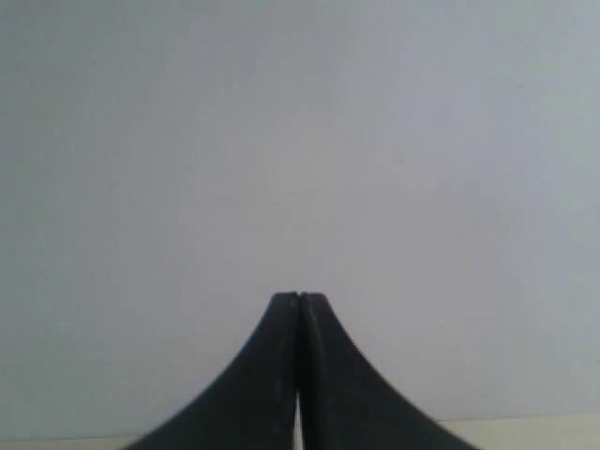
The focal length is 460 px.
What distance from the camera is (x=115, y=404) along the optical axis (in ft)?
2.058

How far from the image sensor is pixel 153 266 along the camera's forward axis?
59.7 cm

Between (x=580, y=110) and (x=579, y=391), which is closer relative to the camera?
(x=580, y=110)

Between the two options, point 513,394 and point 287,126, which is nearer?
point 287,126

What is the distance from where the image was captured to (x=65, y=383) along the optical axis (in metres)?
0.607

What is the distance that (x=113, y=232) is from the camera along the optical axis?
58.0 centimetres

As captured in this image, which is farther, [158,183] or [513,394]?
[513,394]

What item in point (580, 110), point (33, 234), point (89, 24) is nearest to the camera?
point (89, 24)

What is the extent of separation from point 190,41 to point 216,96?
6.7 cm

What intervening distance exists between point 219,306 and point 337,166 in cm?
24.6

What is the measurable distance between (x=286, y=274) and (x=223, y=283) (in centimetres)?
8.6

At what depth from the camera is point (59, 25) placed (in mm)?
519

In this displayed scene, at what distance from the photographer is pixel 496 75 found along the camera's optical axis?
2.065ft

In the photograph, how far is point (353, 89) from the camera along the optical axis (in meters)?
0.597

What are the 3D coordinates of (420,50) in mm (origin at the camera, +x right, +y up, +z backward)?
(159, 200, -602)

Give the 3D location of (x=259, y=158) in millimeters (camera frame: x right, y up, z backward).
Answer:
(-50, 59, -593)

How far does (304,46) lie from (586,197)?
1.572 ft

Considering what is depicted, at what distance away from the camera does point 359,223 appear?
638mm

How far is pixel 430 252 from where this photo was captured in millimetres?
668

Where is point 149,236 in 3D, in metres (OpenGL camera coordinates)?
(-0.189, -0.041, -0.588)

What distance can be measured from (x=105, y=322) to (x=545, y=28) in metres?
0.700

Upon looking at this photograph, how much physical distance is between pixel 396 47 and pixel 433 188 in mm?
198

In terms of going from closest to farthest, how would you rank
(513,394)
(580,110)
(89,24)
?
(89,24)
(580,110)
(513,394)
